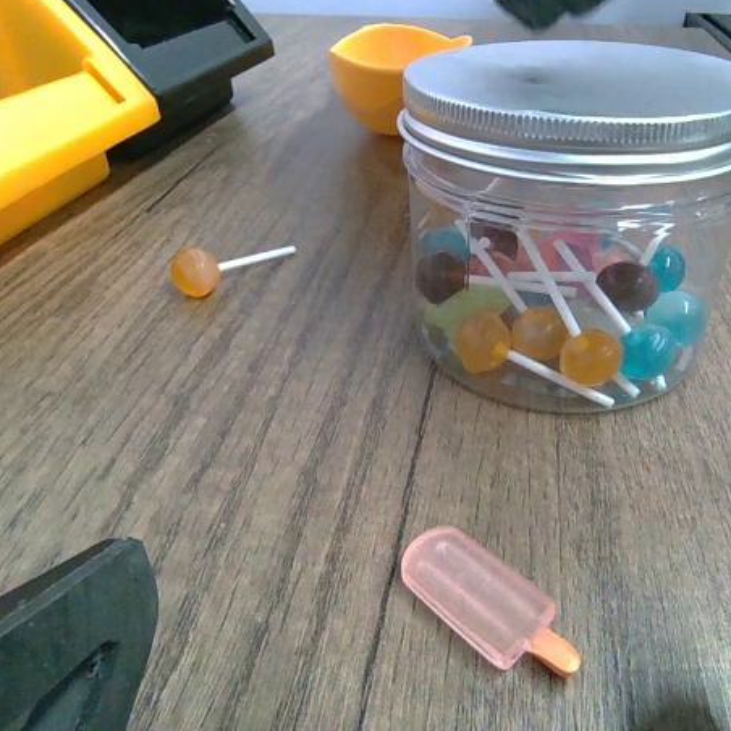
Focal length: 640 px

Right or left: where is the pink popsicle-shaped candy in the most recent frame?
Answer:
Right
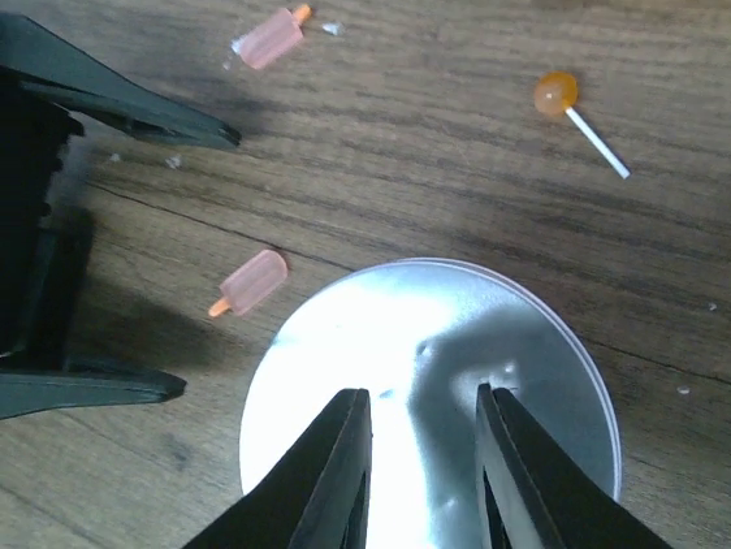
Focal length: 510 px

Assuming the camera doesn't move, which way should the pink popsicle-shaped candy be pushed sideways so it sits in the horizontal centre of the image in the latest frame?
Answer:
Right
